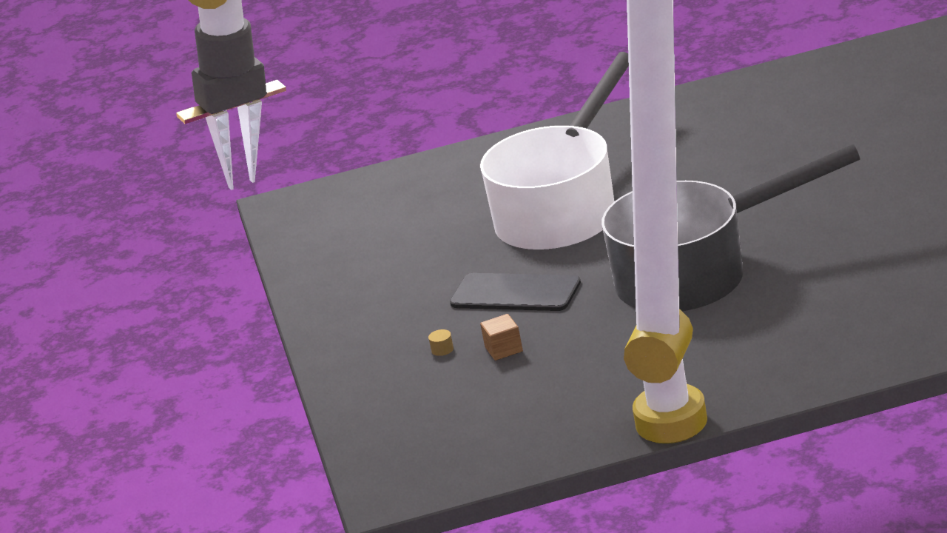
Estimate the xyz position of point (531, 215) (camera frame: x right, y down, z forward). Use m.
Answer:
(0.076, -0.067, 3.606)

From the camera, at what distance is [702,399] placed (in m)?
3.19

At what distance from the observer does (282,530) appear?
4571 millimetres

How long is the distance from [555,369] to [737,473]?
46.65 inches

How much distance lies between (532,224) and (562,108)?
7.046 ft

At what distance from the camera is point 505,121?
5.74m

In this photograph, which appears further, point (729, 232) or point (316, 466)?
point (316, 466)

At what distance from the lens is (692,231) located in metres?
3.56

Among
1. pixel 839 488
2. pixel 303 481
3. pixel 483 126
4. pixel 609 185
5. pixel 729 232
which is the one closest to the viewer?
pixel 729 232

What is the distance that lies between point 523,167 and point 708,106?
1.060 feet

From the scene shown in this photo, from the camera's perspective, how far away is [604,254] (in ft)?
11.79

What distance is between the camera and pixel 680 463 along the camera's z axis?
3189 mm

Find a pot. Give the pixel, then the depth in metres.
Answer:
(709,223), 3.539 metres

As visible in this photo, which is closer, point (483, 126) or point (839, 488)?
point (839, 488)

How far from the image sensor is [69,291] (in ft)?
17.79

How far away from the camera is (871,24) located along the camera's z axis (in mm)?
5834

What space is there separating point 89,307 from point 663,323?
243.0cm

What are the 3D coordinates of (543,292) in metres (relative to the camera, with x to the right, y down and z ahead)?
(0.089, 0.034, 3.517)
